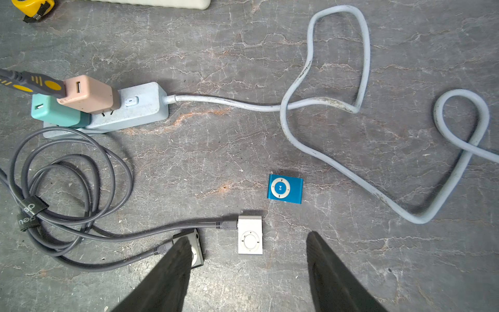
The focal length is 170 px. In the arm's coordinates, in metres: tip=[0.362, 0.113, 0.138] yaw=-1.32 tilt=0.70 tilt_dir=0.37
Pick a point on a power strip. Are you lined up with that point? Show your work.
Power strip: at (143, 108)
Spot straight below the gripper: (256, 221)
Offset right in the picture ~ -0.149 m
Offset up in the picture ~ 0.131 m
Picture right, in the arm's axes = (cos(yaw), sin(yaw)) = (cos(-1.32), sin(-1.32)) = (0.248, -0.969)
Picture up, in the arm's axes = (-sin(yaw), cos(yaw)) = (0.969, 0.248)
Move = offset right * picture right + offset up * picture up = -0.149 * (0.248, -0.969) + 0.131 * (0.969, 0.248) = (0.090, 0.177) m
Goal = tip + move = (0.362, 0.113) + (0.090, 0.177) = (0.452, 0.290) m
Length of the move = sqrt(0.090**2 + 0.177**2) = 0.199 m
Lined up (within 0.02 m)? 0.199 >= 0.02, so no
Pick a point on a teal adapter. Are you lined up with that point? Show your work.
Teal adapter: at (47, 111)
Spot straight below the gripper: (256, 221)
Offset right in the picture ~ -0.229 m
Offset up in the picture ~ 0.111 m
Picture right, in the arm's axes = (cos(yaw), sin(yaw)) = (cos(-1.32), sin(-1.32)) = (0.248, -0.969)
Picture up, in the arm's axes = (-sin(yaw), cos(yaw)) = (0.969, 0.248)
Move = offset right * picture right + offset up * picture up = -0.229 * (0.248, -0.969) + 0.111 * (0.969, 0.248) = (0.051, 0.249) m
Goal = tip + move = (0.362, 0.113) + (0.051, 0.249) = (0.413, 0.362) m
Length of the move = sqrt(0.051**2 + 0.249**2) = 0.254 m
Lined up (within 0.02 m)? 0.254 >= 0.02, so no
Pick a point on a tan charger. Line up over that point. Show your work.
Tan charger: at (91, 96)
Spot straight below the gripper: (256, 221)
Offset right in the picture ~ -0.183 m
Offset up in the picture ~ 0.127 m
Picture right, in the arm's axes = (cos(yaw), sin(yaw)) = (cos(-1.32), sin(-1.32)) = (0.248, -0.969)
Picture up, in the arm's axes = (-sin(yaw), cos(yaw)) = (0.969, 0.248)
Move = offset right * picture right + offset up * picture up = -0.183 * (0.248, -0.969) + 0.127 * (0.969, 0.248) = (0.078, 0.209) m
Goal = tip + move = (0.362, 0.113) + (0.078, 0.209) = (0.440, 0.322) m
Length of the move = sqrt(0.078**2 + 0.209**2) = 0.223 m
Already lined up (within 0.02 m)? 0.223 >= 0.02, so no
